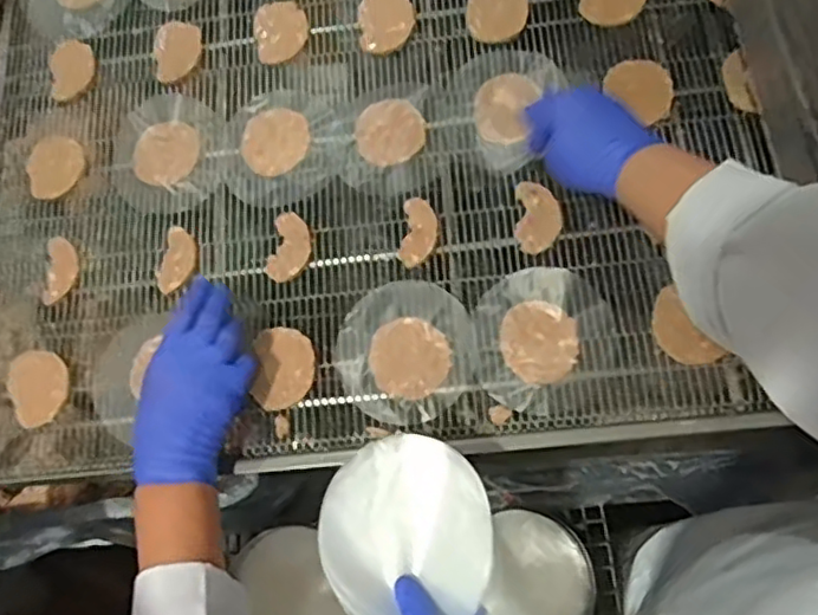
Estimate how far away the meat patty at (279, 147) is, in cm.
70.6
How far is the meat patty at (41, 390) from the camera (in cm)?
65.5
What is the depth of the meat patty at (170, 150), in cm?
72.2
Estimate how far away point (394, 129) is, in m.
0.692
